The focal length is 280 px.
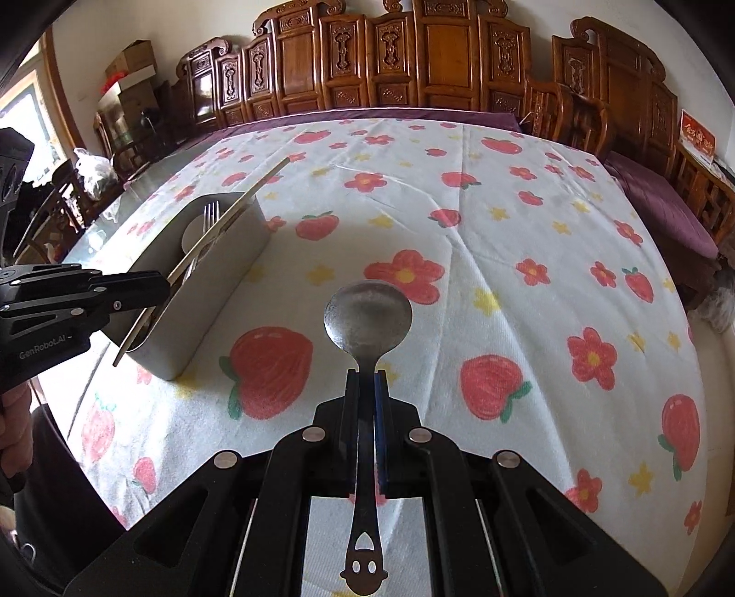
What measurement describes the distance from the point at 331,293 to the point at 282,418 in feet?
0.369

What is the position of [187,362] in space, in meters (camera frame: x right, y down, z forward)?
(-0.159, 0.047, 0.214)

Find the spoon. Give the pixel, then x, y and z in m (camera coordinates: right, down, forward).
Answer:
[367,317], at (0.001, 0.003, 0.138)

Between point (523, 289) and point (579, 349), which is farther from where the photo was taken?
point (523, 289)

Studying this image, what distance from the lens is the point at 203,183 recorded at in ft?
1.513

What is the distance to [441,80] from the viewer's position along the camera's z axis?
85.5cm

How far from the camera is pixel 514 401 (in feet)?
0.552

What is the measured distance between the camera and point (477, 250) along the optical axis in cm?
25.6

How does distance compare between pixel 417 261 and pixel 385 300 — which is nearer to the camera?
pixel 385 300

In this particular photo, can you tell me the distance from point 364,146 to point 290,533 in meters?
0.520

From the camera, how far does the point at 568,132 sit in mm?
449

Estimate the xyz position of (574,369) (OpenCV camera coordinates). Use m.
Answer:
(0.161, 0.046, 0.172)

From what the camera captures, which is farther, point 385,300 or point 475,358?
point 475,358

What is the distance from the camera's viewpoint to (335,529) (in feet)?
0.438

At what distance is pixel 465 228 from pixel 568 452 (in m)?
0.233

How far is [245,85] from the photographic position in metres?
1.078

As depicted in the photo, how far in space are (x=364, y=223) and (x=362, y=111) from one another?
0.982 metres

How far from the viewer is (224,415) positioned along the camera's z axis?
0.186 meters
